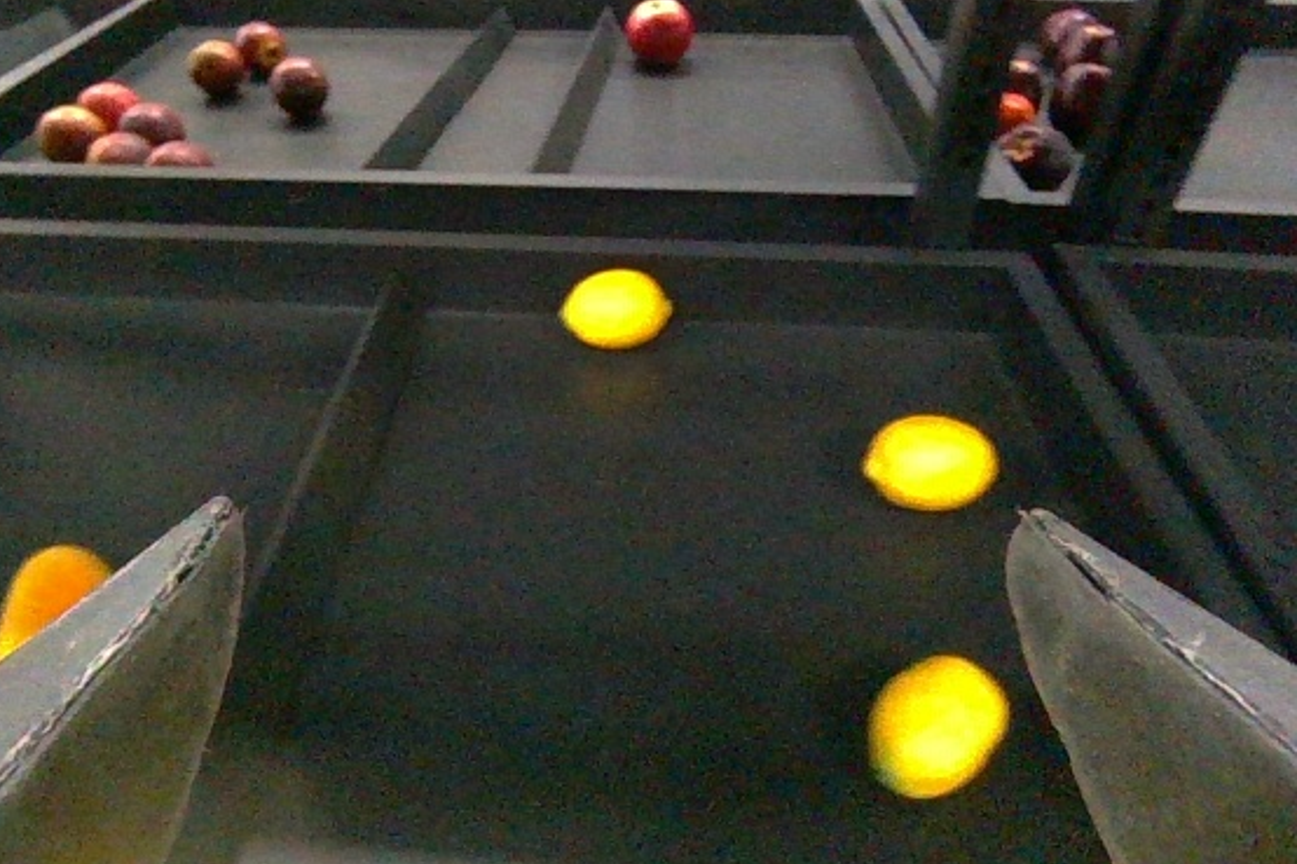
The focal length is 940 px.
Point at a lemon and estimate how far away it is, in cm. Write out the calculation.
Location: (925, 460)
Edge pixels: (865, 462), (998, 462)
Apparent span = 998 - 865 = 133 px
Real span: about 9.0 cm
Depth = focal length * real span / apparent span = 940 * 9.0 / 133 = 63.6 cm
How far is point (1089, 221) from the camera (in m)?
0.861
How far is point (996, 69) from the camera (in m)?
0.775
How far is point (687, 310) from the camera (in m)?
0.876
